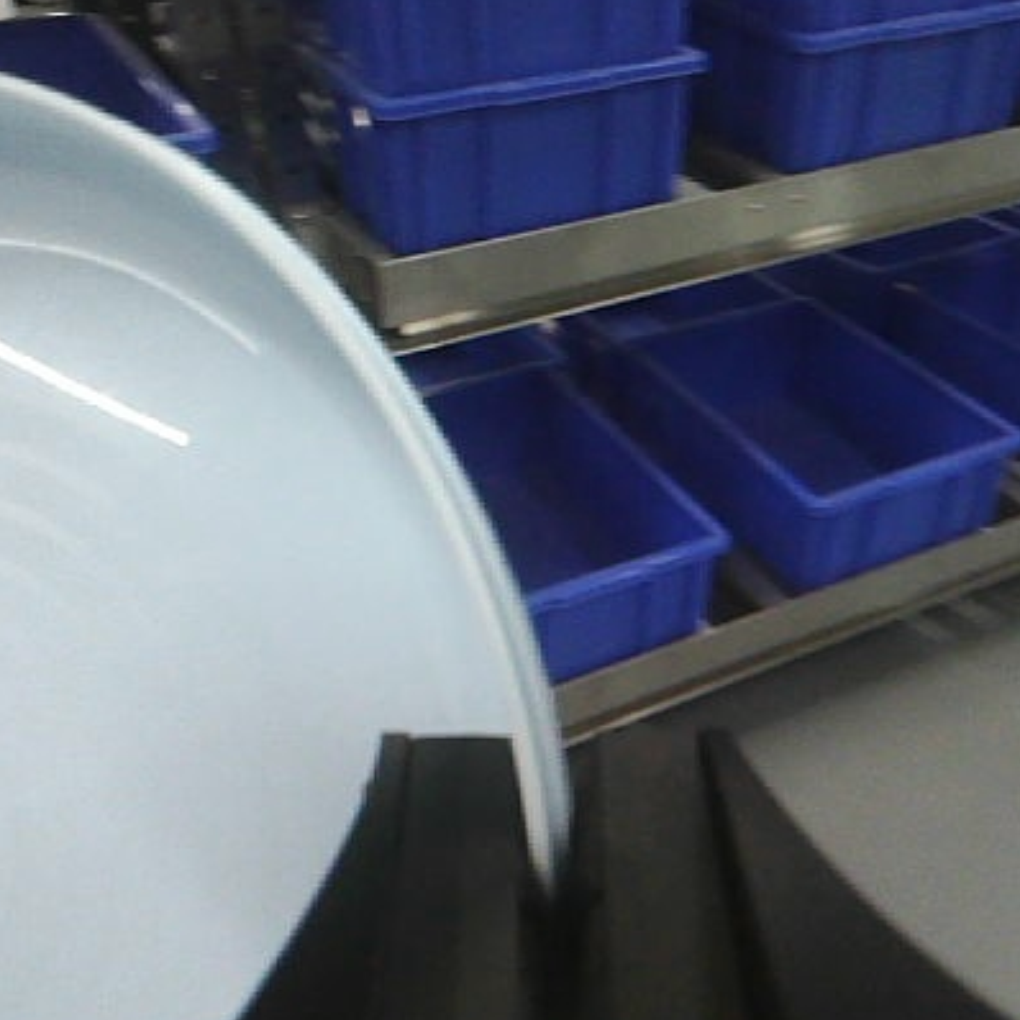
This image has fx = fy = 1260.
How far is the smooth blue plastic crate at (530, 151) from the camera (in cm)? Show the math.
Real size: about 34.8 cm
Edge pixels: (338, 161), (681, 144)
Size in the image = sqrt((681 - 338)^2 + (161 - 144)^2) = 343 px
Distance from the camera = focal length * real size / size in the image = 1260 * 34.8 / 343 = 127.8 cm
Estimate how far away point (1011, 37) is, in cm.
144.8
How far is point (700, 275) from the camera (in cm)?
125.8
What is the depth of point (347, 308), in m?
0.146
